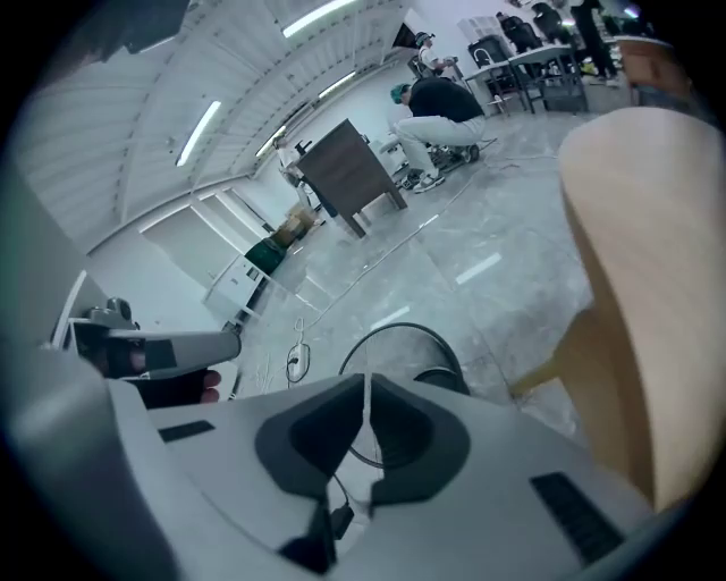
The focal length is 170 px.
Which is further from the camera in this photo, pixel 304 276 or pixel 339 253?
pixel 304 276

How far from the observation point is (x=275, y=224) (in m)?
4.504

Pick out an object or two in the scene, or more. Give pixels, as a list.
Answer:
- dark cylinder [438, 380]

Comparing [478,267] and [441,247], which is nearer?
[478,267]

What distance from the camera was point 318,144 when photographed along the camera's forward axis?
87.8cm

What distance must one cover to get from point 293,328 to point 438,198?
4.463 ft

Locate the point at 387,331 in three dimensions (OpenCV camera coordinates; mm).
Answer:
(74, 161, 653)

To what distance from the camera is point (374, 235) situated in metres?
1.238

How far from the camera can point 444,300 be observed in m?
0.578

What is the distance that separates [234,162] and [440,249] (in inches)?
218.29

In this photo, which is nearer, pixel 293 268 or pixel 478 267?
pixel 478 267

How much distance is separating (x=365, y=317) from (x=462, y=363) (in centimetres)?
45.7

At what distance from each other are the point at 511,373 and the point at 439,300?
1.081 feet

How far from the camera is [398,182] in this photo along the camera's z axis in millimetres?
1572

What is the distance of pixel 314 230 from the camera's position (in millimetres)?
2948

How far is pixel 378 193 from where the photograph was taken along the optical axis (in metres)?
1.134

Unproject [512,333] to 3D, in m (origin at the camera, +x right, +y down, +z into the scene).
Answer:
(0.389, 0.115, 0.377)

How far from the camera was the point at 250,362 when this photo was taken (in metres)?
1.348
